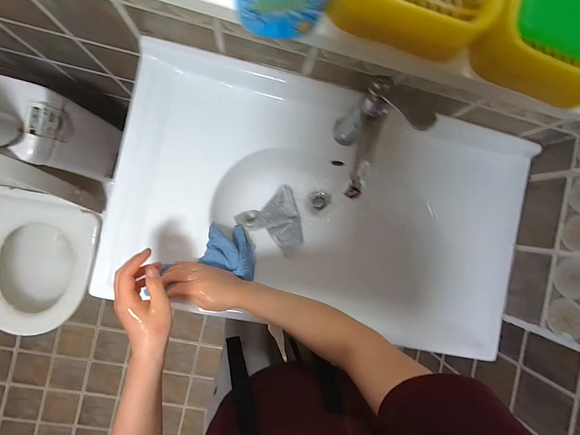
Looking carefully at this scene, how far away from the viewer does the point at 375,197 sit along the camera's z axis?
0.699 meters

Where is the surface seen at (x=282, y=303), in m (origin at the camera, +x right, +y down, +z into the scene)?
(-0.012, 0.140, 0.439)

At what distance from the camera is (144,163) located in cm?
48.9

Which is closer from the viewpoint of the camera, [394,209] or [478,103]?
[478,103]

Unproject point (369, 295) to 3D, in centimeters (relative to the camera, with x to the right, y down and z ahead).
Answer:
(21.7, 21.2, 73.2)

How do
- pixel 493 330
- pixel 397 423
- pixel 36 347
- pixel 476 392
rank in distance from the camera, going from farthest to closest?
pixel 36 347 → pixel 493 330 → pixel 397 423 → pixel 476 392

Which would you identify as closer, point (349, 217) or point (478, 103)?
point (478, 103)

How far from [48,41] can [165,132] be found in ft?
1.288

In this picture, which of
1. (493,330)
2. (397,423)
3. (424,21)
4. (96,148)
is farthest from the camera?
(96,148)

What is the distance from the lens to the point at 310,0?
0.562 feet

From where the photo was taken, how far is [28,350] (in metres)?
1.201

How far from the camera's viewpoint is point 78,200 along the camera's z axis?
2.340ft

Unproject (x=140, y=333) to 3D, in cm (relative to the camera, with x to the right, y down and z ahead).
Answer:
(-19.7, 15.2, 35.4)

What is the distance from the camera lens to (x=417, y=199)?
0.615 m

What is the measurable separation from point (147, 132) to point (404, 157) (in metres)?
0.534

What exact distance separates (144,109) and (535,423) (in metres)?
1.229

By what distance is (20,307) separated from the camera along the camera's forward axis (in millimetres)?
825

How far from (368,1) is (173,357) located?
147.0cm

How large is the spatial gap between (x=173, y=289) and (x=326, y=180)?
417 millimetres

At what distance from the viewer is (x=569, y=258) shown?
18.55 inches

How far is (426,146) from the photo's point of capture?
1.899ft

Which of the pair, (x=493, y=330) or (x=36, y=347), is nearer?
(x=493, y=330)

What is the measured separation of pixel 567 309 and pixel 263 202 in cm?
60.0
